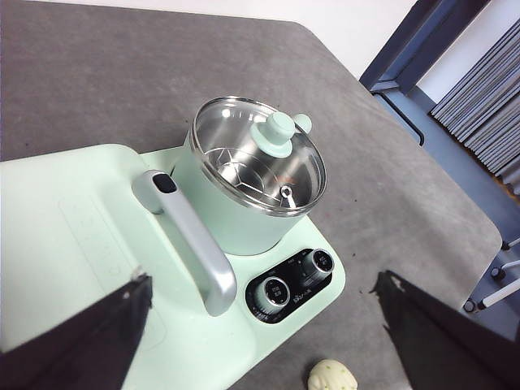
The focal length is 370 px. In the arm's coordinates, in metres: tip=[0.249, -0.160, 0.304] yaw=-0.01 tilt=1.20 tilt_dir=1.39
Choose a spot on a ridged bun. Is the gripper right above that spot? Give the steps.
Ridged bun: pixel (331, 376)
Going straight down, the gripper lands: below the image
Offset right in the image ≈ 0.190 m
Offset up in the image ≈ 0.088 m
Image right, in the arm's axes = (cos(yaw), sin(yaw)) = (cos(-0.01), sin(-0.01)) = (1.000, -0.010)
Image up, in the arm's axes = (-sin(yaw), cos(yaw)) = (0.010, 1.000)
Move = offset right × image right + offset up × image up = 0.190 × (1.000, -0.010) + 0.088 × (0.010, 1.000) = (0.191, 0.086) m
Goal = tip + move = (0.249, -0.160) + (0.191, 0.086) = (0.440, -0.074) m
Distance to move = √(0.191² + 0.086²) = 0.209 m
Lined up (within 0.02 m)? 0.209 ≥ 0.02, so no
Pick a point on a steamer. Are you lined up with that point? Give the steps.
Steamer: pixel (236, 227)
Going straight down, the gripper lands: below the image
Offset right in the image ≈ 0.039 m
Offset up in the image ≈ 0.173 m
Image right, in the arm's axes = (cos(yaw), sin(yaw)) = (cos(-0.01), sin(-0.01)) = (1.000, -0.010)
Image up, in the arm's axes = (-sin(yaw), cos(yaw)) = (0.010, 1.000)
Move = offset right × image right + offset up × image up = 0.039 × (1.000, -0.010) + 0.173 × (0.010, 1.000) = (0.041, 0.173) m
Goal = tip + move = (0.249, -0.160) + (0.041, 0.173) = (0.290, 0.013) m
Distance to move = √(0.041² + 0.173²) = 0.178 m
Lined up (within 0.02 m)? 0.178 ≥ 0.02, so no
